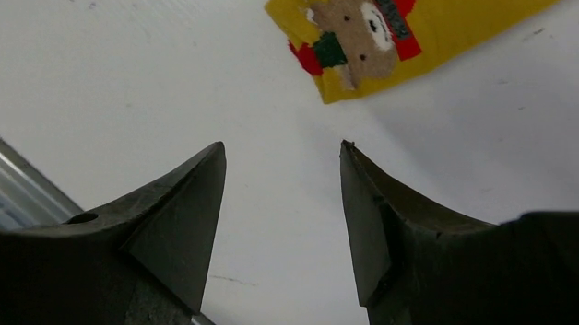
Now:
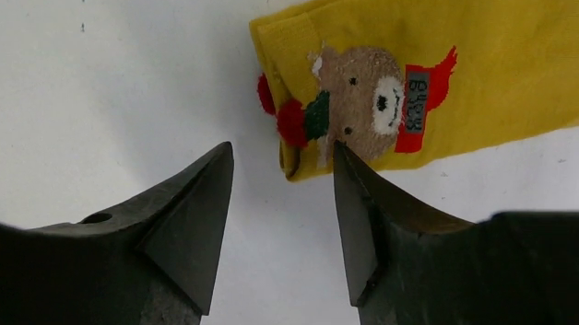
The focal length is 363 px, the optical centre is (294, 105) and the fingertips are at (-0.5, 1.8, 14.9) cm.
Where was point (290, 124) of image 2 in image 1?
[308, 60]
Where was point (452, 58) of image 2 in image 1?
out of view
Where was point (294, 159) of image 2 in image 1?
[320, 85]
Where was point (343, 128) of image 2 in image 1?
[358, 56]
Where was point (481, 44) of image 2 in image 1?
out of view
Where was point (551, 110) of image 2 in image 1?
out of view
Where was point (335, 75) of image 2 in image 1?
[331, 19]
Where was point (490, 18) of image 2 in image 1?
out of view
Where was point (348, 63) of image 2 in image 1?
[334, 7]
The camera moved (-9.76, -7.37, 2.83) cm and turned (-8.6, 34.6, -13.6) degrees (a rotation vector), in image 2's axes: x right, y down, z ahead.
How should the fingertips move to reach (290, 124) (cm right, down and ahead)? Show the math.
Same point in image 1: (308, 60)
Lens distortion: small
With the camera's turn undone = (308, 60) rotated by (8.6, -34.6, 13.6) degrees = (83, -36)
Parallax in x = 83 − 290 = -207 px
Pixels from centre = 83 − 294 = -211 px
Depth = (focal length × move right − pixels from centre × move ahead) ÷ parallax = (363 × (-9.76) − (-211) × 2.83) ÷ (-207) = (-3542.88 − (-597.13)) ÷ (-207) = -2945.75 ÷ (-207) = 14.2 cm
Right of the camera = (x − centre x) × depth ÷ focal length = (290 − 294) × 14.2 ÷ 363 = -0.2 cm
Down from the camera = (y − centre y) × depth ÷ focal length = (124 − 105) × 14.2 ÷ 363 = 0.7 cm
From the fingertips = (right, down, depth) − fingertips = (-0.2, 0.7, 14.2) − (-0.5, 1.8, 14.9) = (0.3, -1.1, -0.7) cm
Would the fingertips close on that exact spot? maybe
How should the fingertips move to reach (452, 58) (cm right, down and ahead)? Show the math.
Same point in image 1: out of view, so can't triangulate
Depth ≈ 13.9 cm
Right of the camera = (x − centre x) × depth ÷ focal length = (452 − 294) × 13.9 ÷ 363 = 6.1 cm
Down from the camera = (y − centre y) × depth ÷ focal length = (58 − 105) × 13.9 ÷ 363 = -1.8 cm
From the fingertips = (right, down, depth) − fingertips = (6.1, -1.8, 13.9) − (-0.5, 1.8, 14.9) = (6.6, -3.6, -1.0) cm
Would the fingertips close on that exact spot? no
